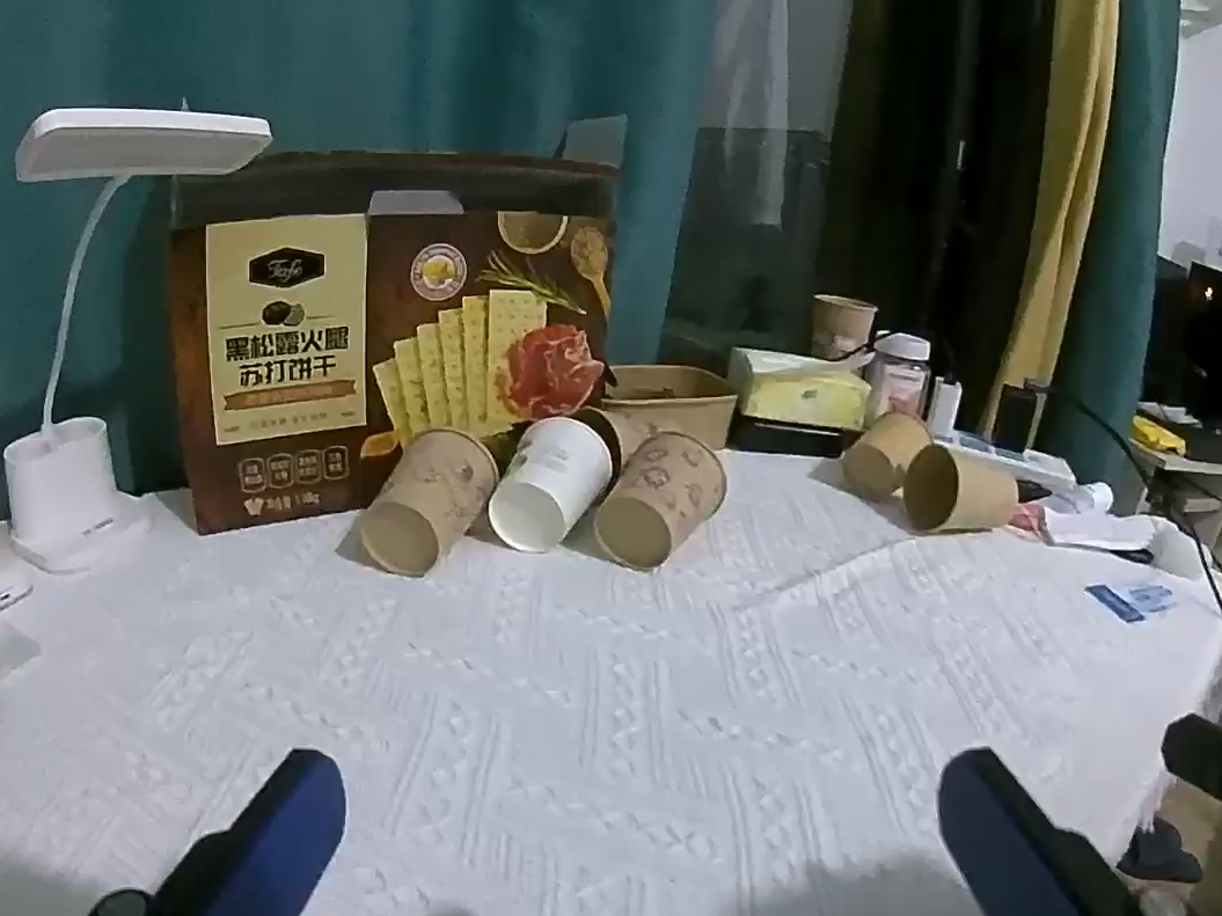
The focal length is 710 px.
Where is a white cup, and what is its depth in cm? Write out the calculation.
Position in the image: (549, 484)
Opposite edges: (510, 465), (590, 507)
Size in the image = √((590 − 510)² + (507 − 465)²) = 90 px
Real size ≈ 6.0 cm
Distance = focal length × real size ÷ size in the image = 710 × 6.0 ÷ 90 = 47.3 cm
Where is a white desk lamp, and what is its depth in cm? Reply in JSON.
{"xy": [68, 478], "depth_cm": 37.7}
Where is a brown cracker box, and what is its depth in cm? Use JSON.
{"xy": [393, 328], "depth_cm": 45.3}
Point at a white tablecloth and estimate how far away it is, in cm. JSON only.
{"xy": [648, 745], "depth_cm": 31.9}
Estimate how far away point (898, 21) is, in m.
1.036
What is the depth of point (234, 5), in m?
0.349
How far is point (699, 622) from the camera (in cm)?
41.6
